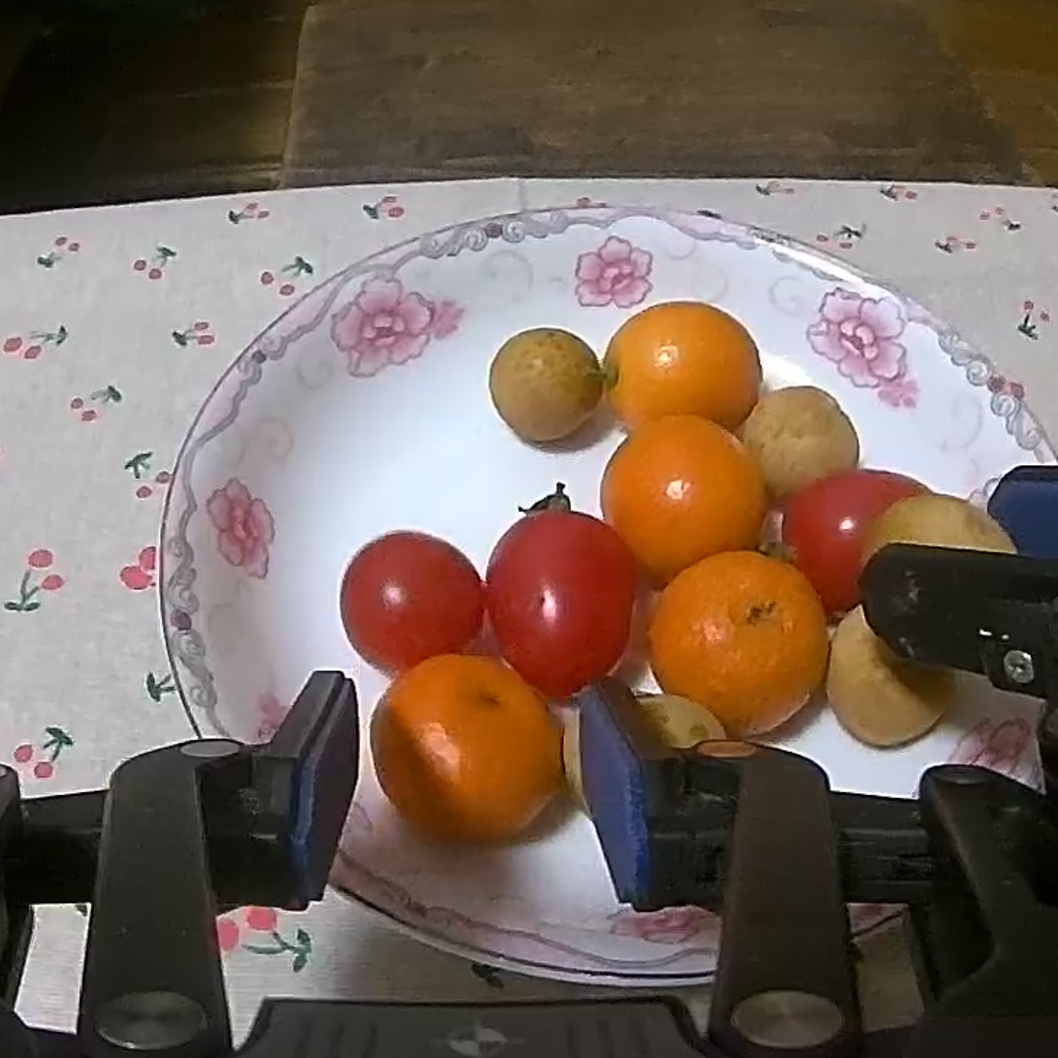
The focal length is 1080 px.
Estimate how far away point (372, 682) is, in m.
0.204
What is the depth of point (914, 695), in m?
0.181
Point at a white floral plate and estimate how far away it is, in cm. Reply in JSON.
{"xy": [353, 422], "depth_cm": 23.9}
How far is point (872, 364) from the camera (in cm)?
23.9
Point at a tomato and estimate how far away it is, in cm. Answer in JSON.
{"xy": [409, 591], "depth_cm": 19.3}
